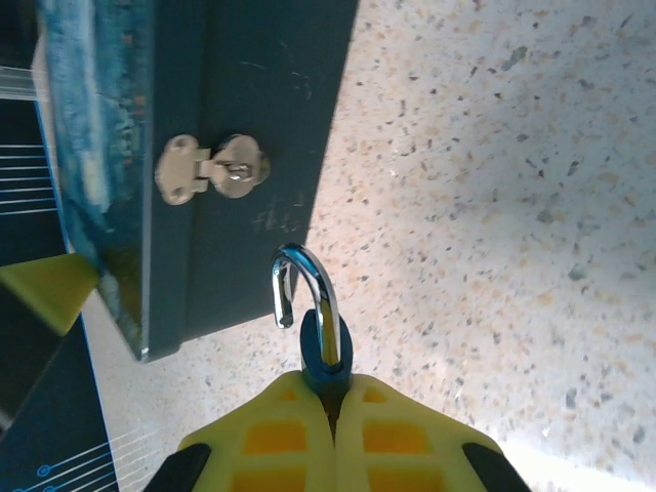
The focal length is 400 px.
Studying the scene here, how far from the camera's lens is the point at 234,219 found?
153 millimetres

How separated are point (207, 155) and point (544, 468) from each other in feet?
0.47

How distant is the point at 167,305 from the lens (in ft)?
0.49

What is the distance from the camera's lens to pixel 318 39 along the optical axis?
140 millimetres

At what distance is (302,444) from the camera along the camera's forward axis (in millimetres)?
65

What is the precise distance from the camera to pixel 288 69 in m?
0.14

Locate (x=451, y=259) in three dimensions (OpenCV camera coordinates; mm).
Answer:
(41, 3, 134)

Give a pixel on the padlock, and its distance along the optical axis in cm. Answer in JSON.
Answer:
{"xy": [326, 361], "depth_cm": 8.5}

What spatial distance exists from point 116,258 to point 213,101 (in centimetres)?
7.8

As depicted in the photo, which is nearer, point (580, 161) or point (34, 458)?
point (580, 161)

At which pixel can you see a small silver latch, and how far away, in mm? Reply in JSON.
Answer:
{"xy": [211, 170], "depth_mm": 135}

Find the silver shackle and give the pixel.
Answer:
(304, 279)

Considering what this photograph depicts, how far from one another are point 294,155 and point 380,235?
0.151ft

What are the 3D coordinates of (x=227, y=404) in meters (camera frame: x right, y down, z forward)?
(-0.073, 0.110, 0.285)

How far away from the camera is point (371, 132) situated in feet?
0.49

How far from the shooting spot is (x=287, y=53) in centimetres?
13.5

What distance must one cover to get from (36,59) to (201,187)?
0.65 m

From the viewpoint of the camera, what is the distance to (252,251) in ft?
0.55

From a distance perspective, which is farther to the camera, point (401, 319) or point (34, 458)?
point (34, 458)

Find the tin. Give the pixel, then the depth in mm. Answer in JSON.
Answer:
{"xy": [245, 124], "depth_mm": 137}

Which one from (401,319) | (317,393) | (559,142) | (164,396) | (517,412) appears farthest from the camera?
(164,396)
